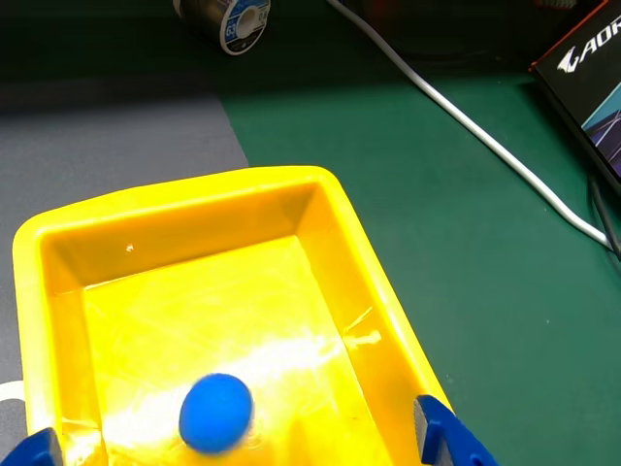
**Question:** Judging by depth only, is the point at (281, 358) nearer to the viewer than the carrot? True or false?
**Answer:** Not found

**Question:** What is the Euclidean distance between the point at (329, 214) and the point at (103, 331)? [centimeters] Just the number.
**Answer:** 12.7

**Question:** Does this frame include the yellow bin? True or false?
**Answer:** True

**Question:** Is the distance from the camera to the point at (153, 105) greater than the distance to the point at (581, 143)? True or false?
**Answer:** False

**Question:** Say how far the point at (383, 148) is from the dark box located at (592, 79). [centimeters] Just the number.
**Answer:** 22.7

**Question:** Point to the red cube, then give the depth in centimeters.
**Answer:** No red cube visible

